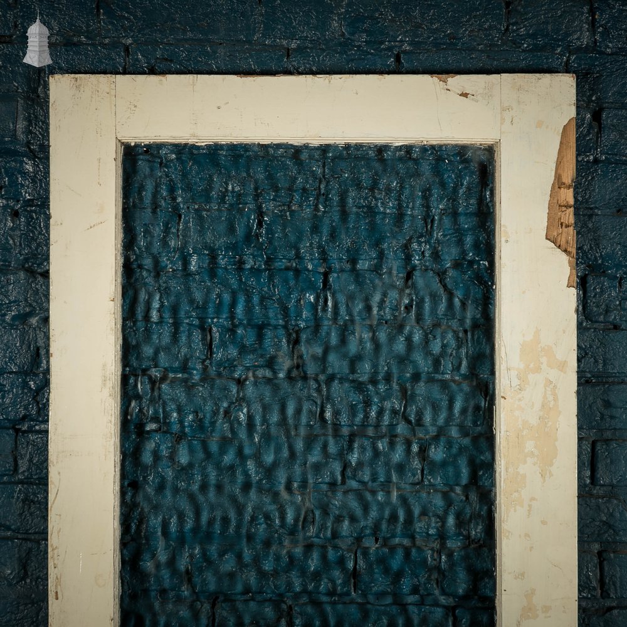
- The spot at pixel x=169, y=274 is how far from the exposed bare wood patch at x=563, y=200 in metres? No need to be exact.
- Roughly 0.5 meters.
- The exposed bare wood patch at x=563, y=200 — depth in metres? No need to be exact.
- Roughly 1.2 meters.
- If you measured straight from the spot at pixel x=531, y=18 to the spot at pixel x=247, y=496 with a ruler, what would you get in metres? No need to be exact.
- Roughly 0.7 meters.
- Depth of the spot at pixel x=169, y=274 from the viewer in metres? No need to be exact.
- Roughly 1.2 meters.
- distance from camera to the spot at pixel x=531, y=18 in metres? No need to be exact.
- Roughly 1.2 meters.
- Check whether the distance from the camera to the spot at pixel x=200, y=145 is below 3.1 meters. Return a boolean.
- True
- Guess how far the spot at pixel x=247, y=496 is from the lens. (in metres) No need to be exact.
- Roughly 1.2 meters.
